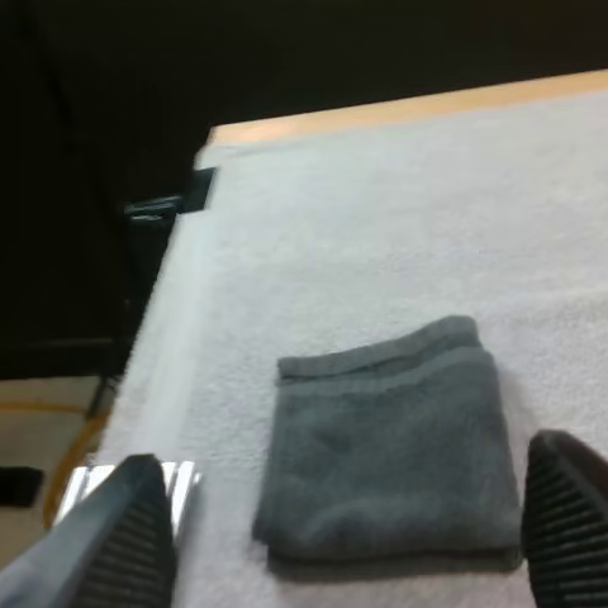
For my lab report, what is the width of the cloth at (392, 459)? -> About 14.1cm
